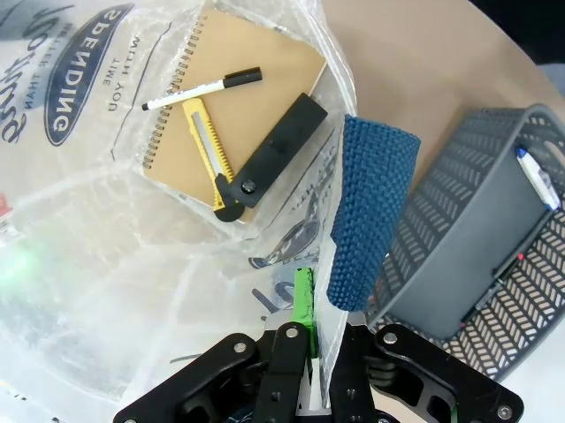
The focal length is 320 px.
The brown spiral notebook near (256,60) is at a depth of 32 centimeters.
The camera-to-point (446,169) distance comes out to 29 centimeters.
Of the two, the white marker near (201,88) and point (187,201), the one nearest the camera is the white marker near (201,88).
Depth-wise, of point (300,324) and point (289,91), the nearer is point (300,324).
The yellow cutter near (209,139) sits 34 centimeters from the camera.
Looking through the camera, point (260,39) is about 31 centimeters away.
